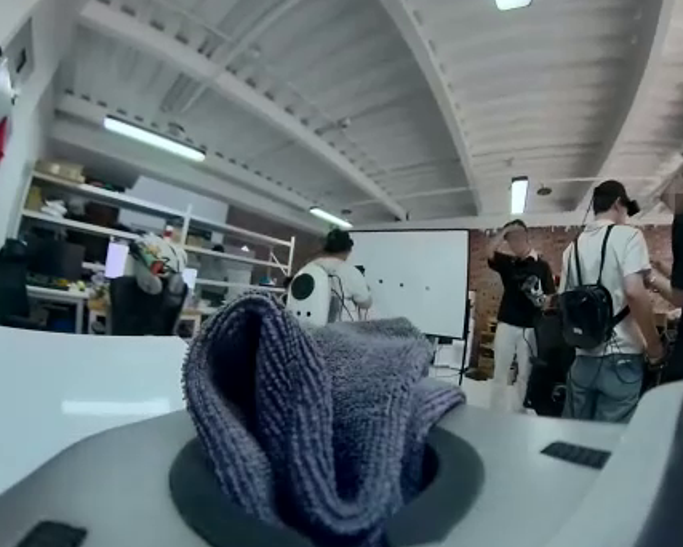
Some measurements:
The 3D distance between pixel (355, 136) and pixel (346, 93) comes to 0.7 metres.
The difference in camera distance, pixel (355, 136) minus pixel (346, 93), is 0.7 metres.
Of pixel (311, 242) and pixel (467, 299), the shallower in depth is pixel (467, 299).
